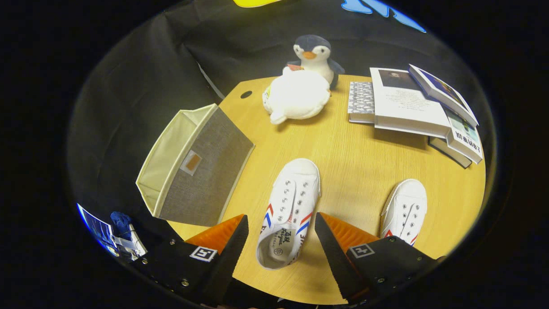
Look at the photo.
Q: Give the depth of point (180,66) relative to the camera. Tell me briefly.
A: About 60.5 centimeters from the camera.
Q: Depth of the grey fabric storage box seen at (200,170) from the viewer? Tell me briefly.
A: I'd estimate 24.4 centimeters.
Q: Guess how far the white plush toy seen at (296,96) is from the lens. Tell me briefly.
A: I'd estimate 30.4 centimeters.
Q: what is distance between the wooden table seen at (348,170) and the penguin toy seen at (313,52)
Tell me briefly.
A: About 32.9 centimeters apart.
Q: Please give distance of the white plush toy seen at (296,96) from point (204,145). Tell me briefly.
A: Close to 22.6 centimeters.
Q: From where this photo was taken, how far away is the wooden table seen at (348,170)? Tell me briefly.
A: That's 26.2 centimeters.
